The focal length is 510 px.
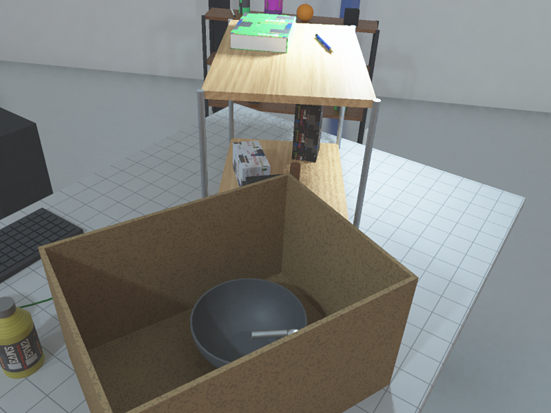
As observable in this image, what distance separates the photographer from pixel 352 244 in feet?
2.445

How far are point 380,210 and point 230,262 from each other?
0.437 metres

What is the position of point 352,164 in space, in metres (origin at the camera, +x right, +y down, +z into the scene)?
(0.202, -0.112, 1.338)

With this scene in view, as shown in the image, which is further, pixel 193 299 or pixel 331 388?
pixel 193 299

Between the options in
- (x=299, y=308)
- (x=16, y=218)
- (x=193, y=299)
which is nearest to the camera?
(x=299, y=308)

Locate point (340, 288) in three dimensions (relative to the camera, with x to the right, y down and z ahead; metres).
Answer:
(0.104, 0.131, 0.809)

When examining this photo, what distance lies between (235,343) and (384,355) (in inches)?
9.56

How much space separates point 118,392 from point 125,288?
151 mm

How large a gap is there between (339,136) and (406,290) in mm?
786

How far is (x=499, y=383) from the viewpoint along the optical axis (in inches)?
73.38

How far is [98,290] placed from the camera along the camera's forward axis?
2.474 feet

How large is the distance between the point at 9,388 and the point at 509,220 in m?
1.034

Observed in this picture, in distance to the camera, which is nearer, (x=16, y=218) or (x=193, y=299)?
(x=193, y=299)

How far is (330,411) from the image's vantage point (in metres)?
0.710

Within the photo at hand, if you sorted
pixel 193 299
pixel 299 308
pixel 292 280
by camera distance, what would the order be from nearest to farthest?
pixel 299 308 → pixel 193 299 → pixel 292 280

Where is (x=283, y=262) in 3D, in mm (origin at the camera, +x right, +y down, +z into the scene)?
(15, 105, 954)

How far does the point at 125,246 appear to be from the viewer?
0.740 m

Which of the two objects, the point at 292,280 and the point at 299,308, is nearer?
the point at 299,308

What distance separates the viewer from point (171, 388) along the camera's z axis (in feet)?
2.467

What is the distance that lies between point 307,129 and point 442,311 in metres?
0.560

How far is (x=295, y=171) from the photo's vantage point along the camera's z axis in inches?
44.83

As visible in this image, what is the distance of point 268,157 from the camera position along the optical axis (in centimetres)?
131.6

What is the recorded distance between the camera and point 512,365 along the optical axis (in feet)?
6.335
